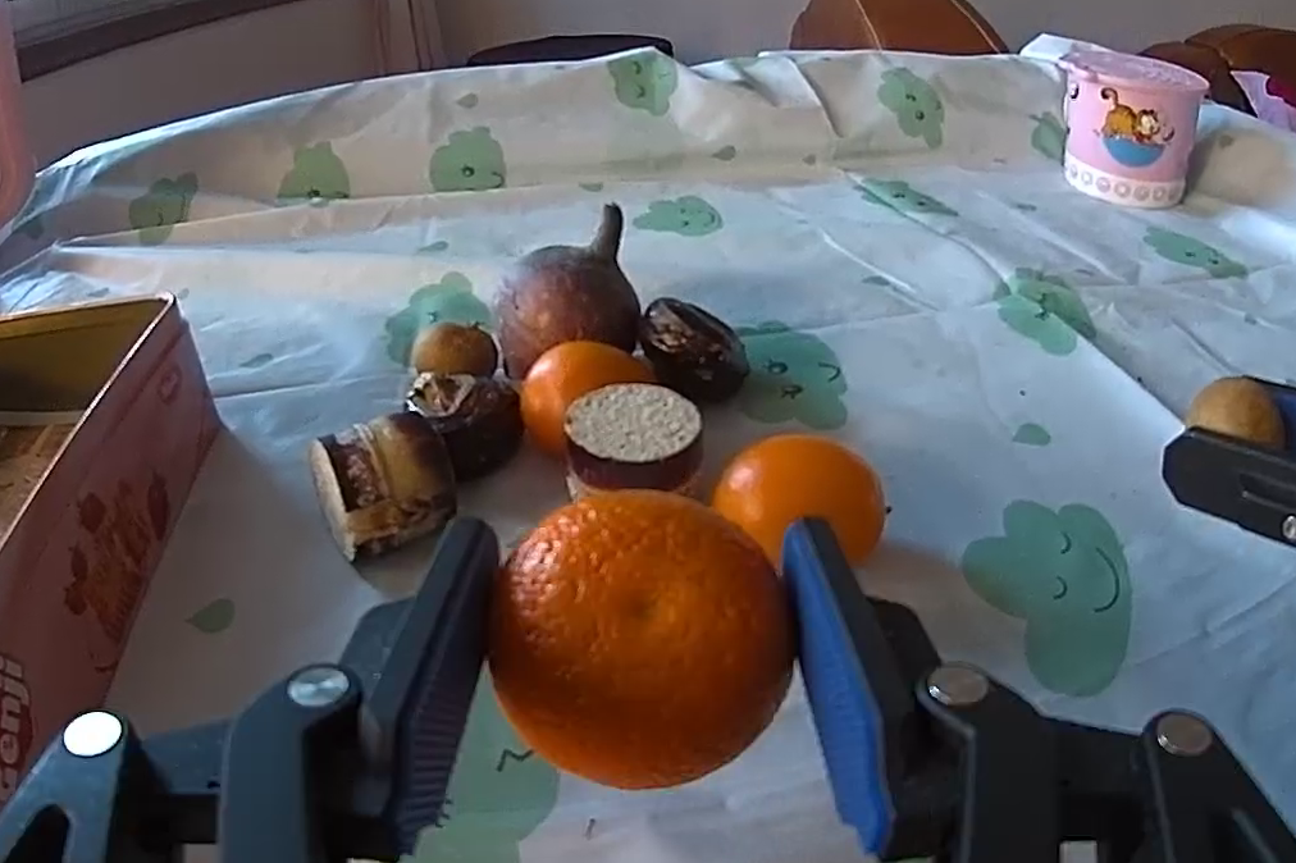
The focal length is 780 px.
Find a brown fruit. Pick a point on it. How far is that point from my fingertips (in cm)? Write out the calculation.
Where the fingertips would meet: pixel (637, 542), depth ≈ 13.1 cm
Brown fruit: pixel (565, 291), depth ≈ 23.3 cm
Forward = object depth − fingertip depth = 23.3 − 13.1 = 10.2 cm
Right of the fingertips ≈ -2.2 cm
Down from the fingertips ≈ -4.9 cm
Total distance = √(forward² + right² + down²) = √(10.2² + (-2.2)² + (-4.9)²) = 11.5 cm
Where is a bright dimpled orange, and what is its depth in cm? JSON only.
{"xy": [643, 649], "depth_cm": 9.5}
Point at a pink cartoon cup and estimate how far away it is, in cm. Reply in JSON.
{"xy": [1134, 112], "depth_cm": 38.3}
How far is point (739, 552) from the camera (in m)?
0.107
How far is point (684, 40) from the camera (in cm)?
242.7
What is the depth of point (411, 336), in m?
0.288
